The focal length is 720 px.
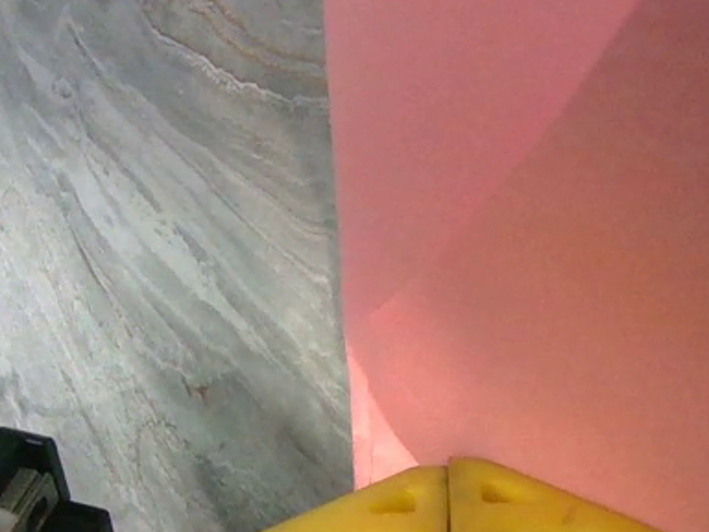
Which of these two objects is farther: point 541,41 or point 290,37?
point 290,37

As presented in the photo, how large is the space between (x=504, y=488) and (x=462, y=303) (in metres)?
0.022

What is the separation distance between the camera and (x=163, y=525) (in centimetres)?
19.7

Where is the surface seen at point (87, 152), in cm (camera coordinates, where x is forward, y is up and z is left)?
(18.3, 2.8, 6.4)

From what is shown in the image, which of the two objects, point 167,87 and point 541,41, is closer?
point 541,41

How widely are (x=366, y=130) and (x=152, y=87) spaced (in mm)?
67

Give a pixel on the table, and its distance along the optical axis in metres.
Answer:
(93,150), 0.180 metres

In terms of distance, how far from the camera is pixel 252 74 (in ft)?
0.381

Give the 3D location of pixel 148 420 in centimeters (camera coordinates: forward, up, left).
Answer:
(18.9, -3.8, 5.0)

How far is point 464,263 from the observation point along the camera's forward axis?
8.7 centimetres

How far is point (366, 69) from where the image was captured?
9.4cm

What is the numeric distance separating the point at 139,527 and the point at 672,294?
7.34 inches

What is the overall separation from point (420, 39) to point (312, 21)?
2.2 centimetres

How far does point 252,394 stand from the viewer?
5.51 inches

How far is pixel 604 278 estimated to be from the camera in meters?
0.071

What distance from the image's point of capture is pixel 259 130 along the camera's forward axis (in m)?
0.118

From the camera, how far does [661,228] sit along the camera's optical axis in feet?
0.213

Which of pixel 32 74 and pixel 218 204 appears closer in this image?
pixel 218 204
